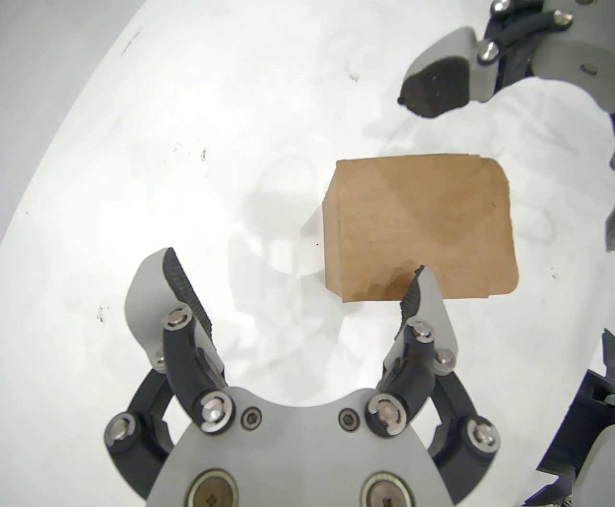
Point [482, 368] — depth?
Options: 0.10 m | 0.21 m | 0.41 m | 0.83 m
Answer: 0.21 m
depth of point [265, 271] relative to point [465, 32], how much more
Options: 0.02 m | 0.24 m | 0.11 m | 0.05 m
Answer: 0.11 m
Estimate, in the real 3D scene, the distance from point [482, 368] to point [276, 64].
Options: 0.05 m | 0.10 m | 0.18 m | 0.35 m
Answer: 0.35 m
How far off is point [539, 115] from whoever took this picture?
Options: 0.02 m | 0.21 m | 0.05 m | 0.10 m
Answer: 0.21 m
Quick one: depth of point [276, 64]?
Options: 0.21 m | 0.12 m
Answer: 0.21 m
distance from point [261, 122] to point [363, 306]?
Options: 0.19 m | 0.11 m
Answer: 0.19 m
